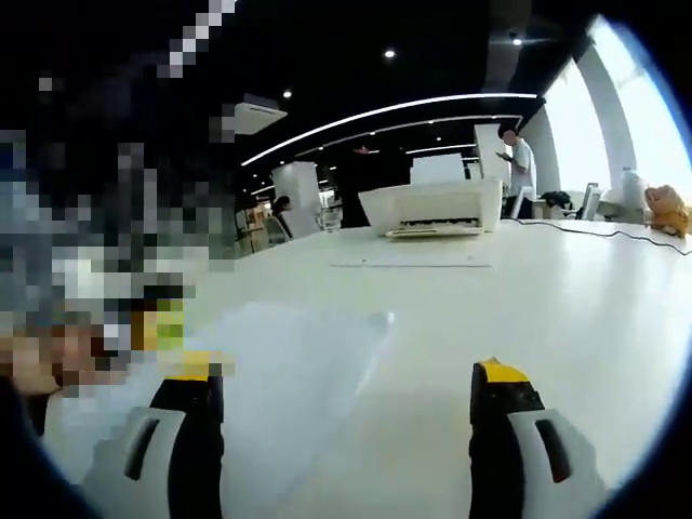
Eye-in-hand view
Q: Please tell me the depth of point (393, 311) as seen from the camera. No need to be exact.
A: The camera is 23 centimetres from point (393, 311).
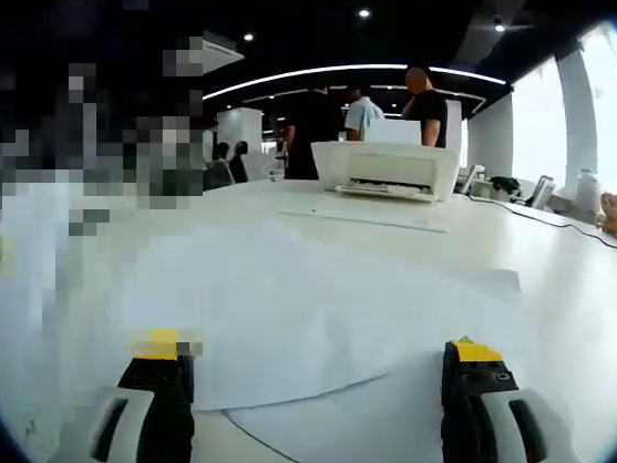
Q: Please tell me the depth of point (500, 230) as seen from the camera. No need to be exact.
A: The camera is 33 centimetres from point (500, 230).
